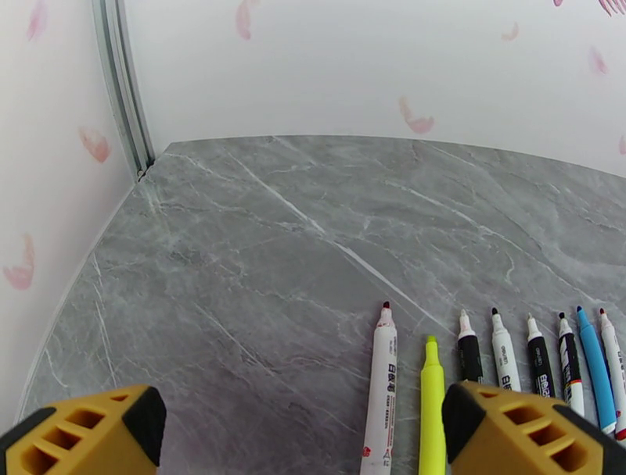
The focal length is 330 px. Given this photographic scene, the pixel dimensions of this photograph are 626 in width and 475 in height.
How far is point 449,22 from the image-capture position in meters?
0.307

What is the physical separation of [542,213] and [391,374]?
288mm

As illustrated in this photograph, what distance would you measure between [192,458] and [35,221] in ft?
0.893

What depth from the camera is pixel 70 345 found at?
20.3 cm

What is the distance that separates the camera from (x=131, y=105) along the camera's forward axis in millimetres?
378

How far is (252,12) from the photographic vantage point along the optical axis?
0.320 m

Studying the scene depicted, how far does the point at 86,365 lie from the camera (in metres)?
0.192

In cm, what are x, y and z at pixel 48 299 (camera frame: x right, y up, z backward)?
(-27.8, -5.7, -26.3)

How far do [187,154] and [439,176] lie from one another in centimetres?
32.8

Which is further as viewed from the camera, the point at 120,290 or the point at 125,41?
the point at 125,41

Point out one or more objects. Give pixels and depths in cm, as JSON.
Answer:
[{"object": "pens", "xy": [470, 359], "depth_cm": 18.2}]

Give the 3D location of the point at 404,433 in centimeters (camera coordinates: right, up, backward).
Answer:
(5.8, -11.1, -16.3)

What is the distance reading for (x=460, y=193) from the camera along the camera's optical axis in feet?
1.095

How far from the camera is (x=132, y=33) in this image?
324mm

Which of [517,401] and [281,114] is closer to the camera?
[517,401]

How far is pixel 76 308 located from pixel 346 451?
0.245 m

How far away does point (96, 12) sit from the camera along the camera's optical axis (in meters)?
0.258

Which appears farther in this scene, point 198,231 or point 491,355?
point 198,231
